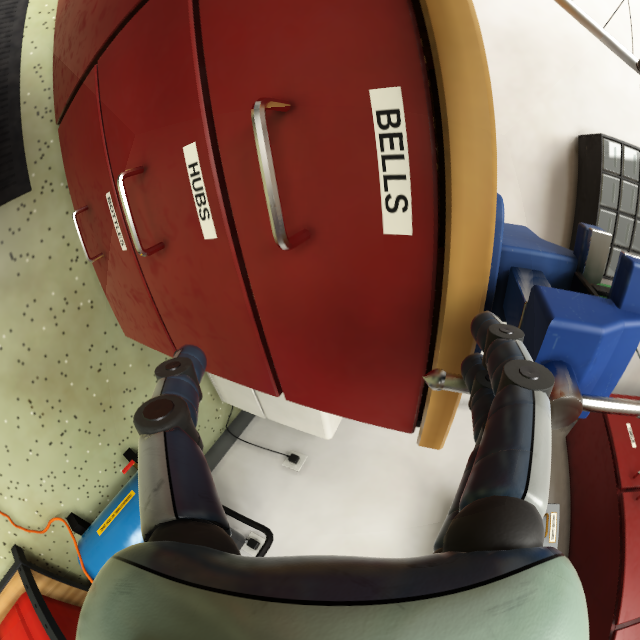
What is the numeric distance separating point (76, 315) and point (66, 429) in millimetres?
354

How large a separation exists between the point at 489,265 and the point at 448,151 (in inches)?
3.25

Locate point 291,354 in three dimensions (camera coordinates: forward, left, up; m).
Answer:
(0.324, 0.034, -0.041)

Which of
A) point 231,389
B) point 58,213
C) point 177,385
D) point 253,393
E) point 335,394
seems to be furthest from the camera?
point 231,389

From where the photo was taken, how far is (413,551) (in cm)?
65.0

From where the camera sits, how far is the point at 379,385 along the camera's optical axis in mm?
287

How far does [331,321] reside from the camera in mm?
268

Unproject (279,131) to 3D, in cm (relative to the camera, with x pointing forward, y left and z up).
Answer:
(18.2, 3.3, 15.2)

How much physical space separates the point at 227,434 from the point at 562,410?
1.331m

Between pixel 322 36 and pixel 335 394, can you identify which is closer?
pixel 322 36

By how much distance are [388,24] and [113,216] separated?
47.7 centimetres

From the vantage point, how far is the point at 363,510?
82.2 cm

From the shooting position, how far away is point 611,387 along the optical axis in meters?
0.115

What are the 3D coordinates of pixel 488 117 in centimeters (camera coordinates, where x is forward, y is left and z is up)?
(11.0, -10.1, 12.1)

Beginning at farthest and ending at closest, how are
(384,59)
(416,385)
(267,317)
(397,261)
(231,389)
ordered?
(231,389) > (267,317) > (416,385) > (397,261) > (384,59)

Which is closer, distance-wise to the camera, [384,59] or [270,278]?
[384,59]

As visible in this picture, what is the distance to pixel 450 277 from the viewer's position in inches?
7.09

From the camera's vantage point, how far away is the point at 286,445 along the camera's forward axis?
1120mm

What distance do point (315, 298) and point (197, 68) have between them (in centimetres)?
27.1

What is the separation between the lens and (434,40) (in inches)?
3.65

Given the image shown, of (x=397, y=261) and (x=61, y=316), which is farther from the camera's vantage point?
(x=61, y=316)

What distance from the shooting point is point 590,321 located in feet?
0.324

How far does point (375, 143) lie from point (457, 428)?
3.987ft
